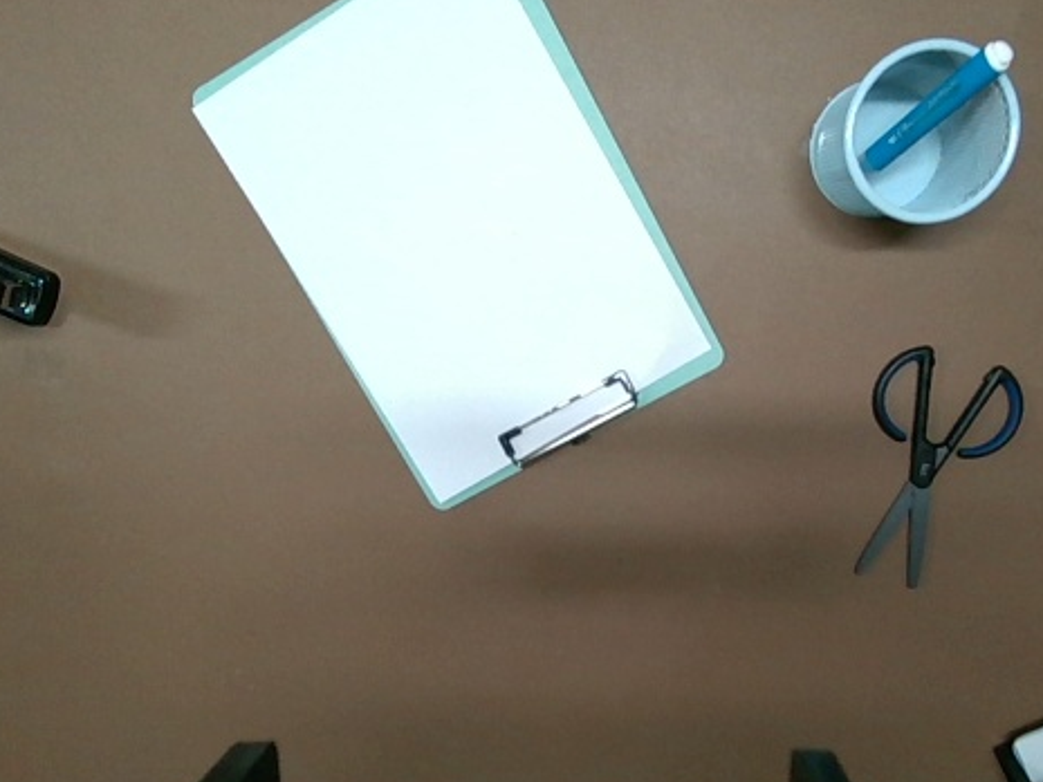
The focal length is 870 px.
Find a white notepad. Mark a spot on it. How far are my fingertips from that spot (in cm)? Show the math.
Where the fingertips would meet: pixel (542, 770), depth ≈ 16.4 cm
White notepad: pixel (418, 142), depth ≈ 54.3 cm
Ahead = object depth - fingertip depth = 54.3 - 16.4 = 37.9 cm
Right of the fingertips ≈ -10.3 cm
Down from the fingertips ≈ -25.6 cm
Distance = √(ahead² + right² + down²) = √(37.9² + (-10.3)² + (-25.6)²) = 46.9 cm
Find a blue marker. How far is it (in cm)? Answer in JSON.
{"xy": [990, 63], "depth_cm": 42.1}
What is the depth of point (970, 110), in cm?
47.6
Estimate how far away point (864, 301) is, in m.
0.558
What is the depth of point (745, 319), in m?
0.563
